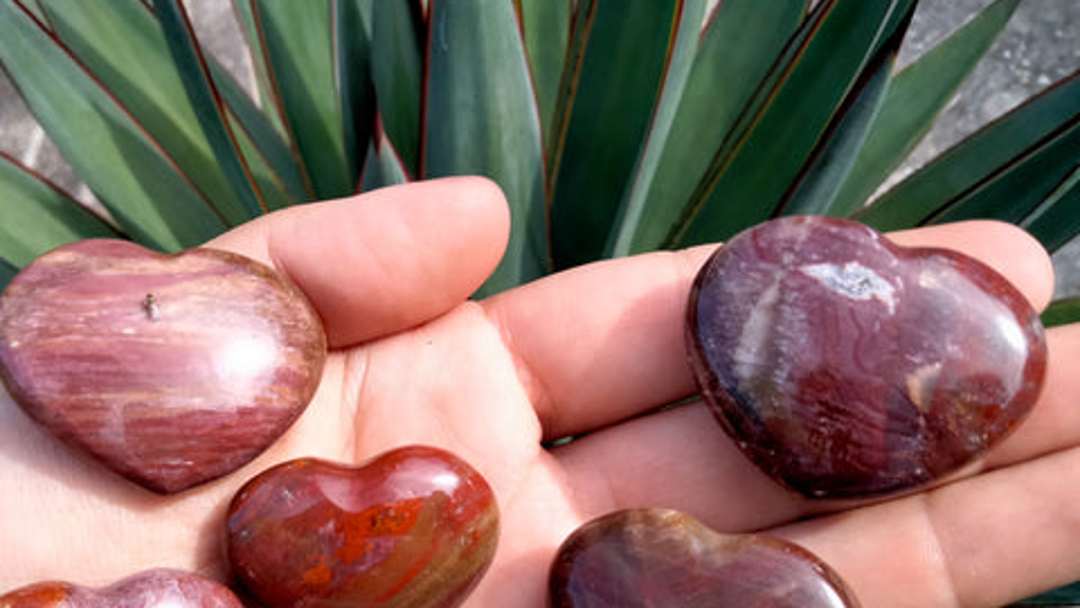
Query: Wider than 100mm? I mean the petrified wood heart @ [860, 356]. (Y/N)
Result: N
